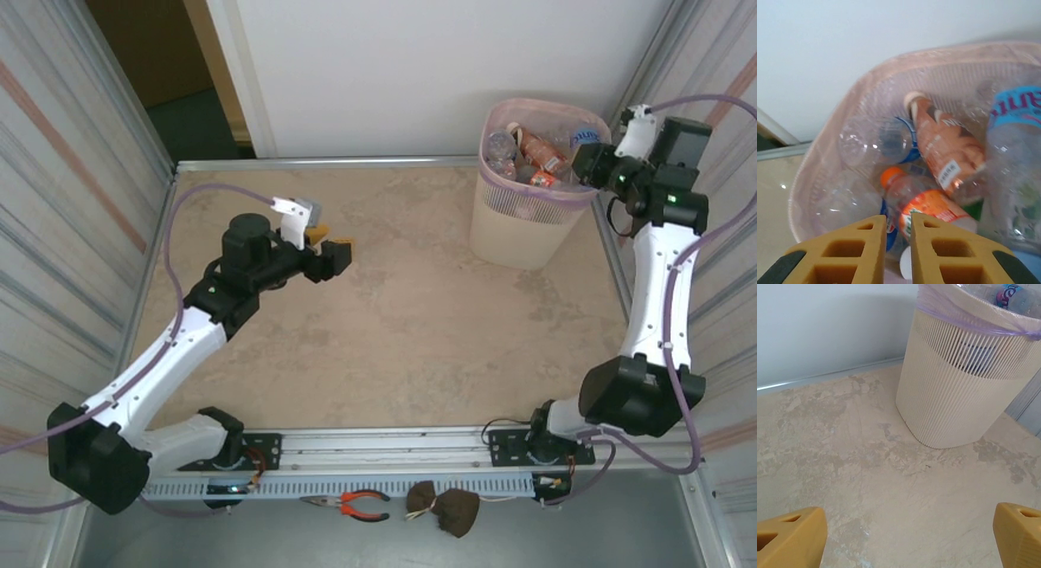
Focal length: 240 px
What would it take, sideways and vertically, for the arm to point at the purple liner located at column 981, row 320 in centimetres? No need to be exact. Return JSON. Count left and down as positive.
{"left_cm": -10, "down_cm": -6}
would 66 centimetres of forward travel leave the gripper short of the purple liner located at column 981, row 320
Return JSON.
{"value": false}
